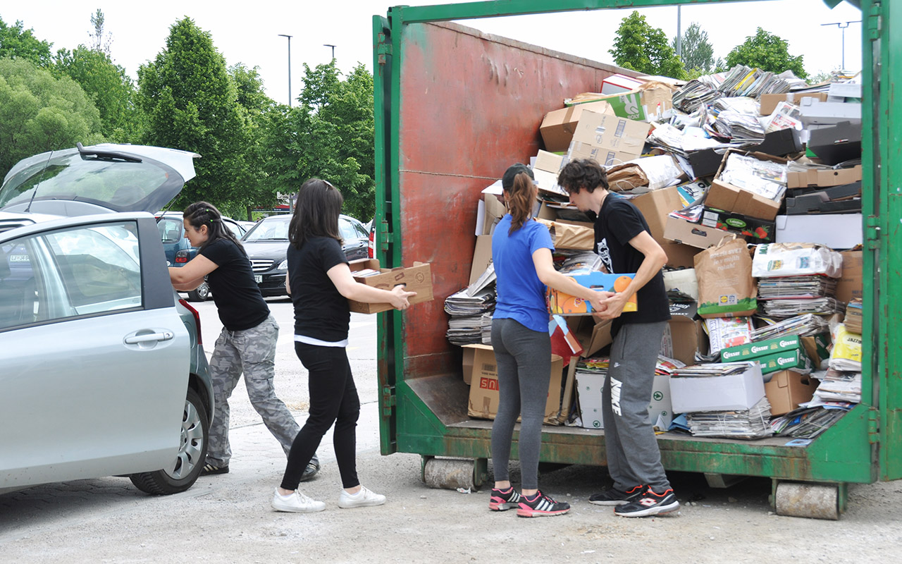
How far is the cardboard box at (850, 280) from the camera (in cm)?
542.6
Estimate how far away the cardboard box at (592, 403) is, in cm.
552.3
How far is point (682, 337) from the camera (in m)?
5.625
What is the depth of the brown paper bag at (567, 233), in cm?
599.2
